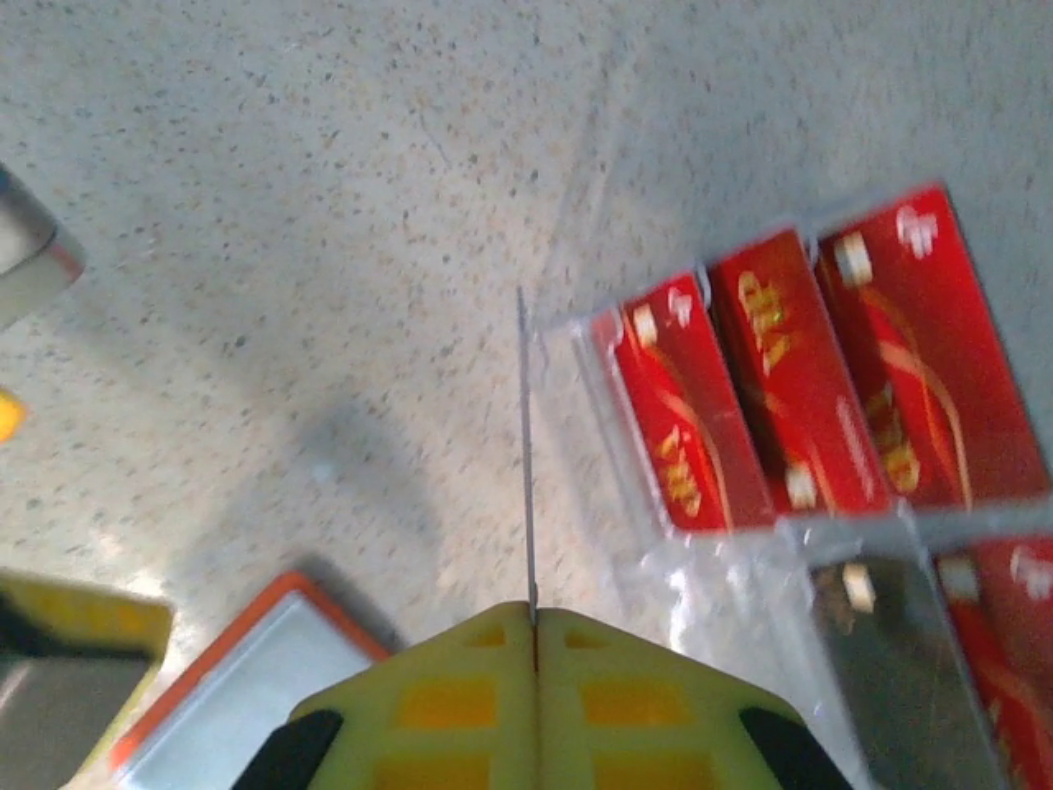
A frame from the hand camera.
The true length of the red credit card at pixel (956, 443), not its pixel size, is 8.3 cm.
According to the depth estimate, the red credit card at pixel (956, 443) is 17.1 cm from the camera.
